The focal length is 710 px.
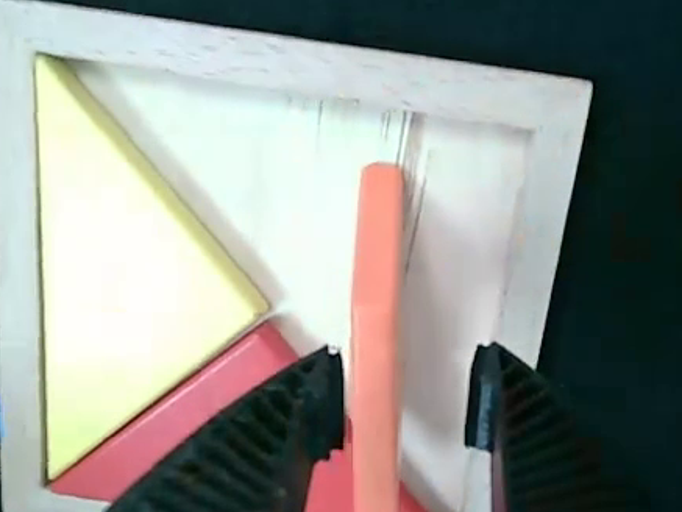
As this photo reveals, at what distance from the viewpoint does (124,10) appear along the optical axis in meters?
0.153

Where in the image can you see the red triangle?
[200,411]

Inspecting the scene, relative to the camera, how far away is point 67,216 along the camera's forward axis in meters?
0.161

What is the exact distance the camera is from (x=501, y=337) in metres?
0.151

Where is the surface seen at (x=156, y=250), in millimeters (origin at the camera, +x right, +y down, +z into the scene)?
(-40, -1, 160)

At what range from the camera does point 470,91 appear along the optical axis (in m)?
0.141

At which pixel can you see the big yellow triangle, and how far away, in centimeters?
(120, 288), 16.3 centimeters

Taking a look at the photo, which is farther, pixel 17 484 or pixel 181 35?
pixel 17 484

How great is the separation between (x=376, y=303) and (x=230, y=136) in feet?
0.164

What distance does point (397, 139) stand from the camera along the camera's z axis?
0.148 m

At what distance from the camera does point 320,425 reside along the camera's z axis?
4.70 inches

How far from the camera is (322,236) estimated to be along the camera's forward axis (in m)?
0.156

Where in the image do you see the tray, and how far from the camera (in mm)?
(292,60), 145 mm

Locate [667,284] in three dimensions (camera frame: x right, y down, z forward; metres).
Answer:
(0.070, 0.006, 0.147)

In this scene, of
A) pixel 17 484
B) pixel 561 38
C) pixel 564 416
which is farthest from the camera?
pixel 17 484

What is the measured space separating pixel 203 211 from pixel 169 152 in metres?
0.014

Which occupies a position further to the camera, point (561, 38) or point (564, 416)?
point (561, 38)

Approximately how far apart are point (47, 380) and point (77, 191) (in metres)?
0.045

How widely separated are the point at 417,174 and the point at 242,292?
4.7 cm

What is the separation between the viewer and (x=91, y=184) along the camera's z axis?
158 millimetres
